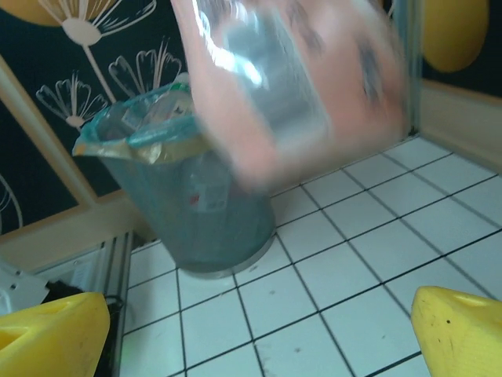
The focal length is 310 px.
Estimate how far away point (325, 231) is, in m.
0.556
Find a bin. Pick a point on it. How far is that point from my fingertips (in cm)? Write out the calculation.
Where the fingertips would meet: at (257, 306), depth ≈ 9.3 cm
Bin: at (215, 227), depth ≈ 47.4 cm
Forward = object depth - fingertip depth = 47.4 - 9.3 = 38.1 cm
Right of the fingertips ≈ -5.6 cm
Down from the fingertips ≈ 2.0 cm
Straight-line distance = √(forward² + right² + down²) = √(38.1² + (-5.6)² + 2.0²) = 38.6 cm
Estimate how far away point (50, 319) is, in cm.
7.3
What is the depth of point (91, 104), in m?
0.583
